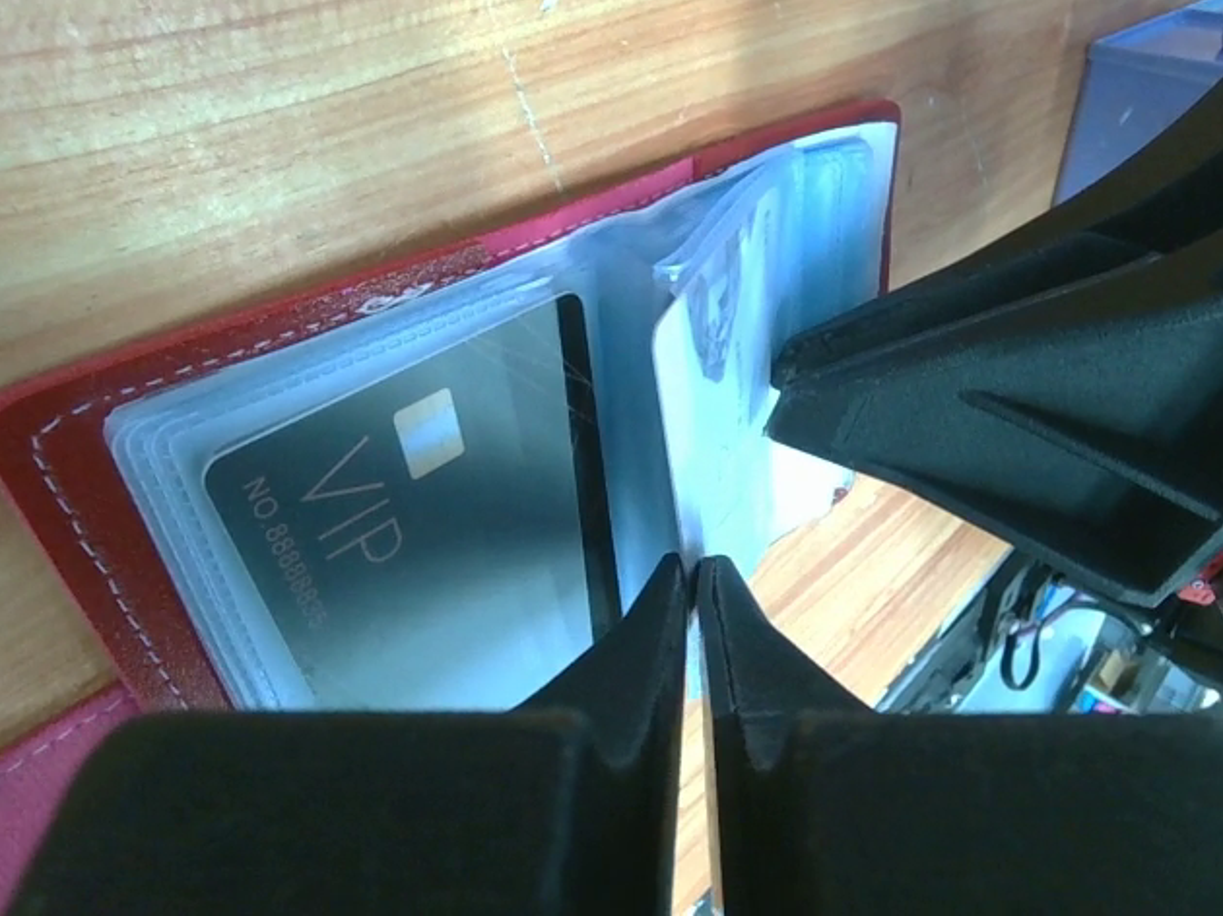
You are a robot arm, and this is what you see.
(1) Which side should I shove the dark VIP card at [410, 507] from, left or right, so it slides out of the frame across the more distant side edge?
Solution: Left.
(2) If the dark VIP card at [410, 507] is the target, which direction of camera turn would worsen the aim, right or left?
Solution: Right.
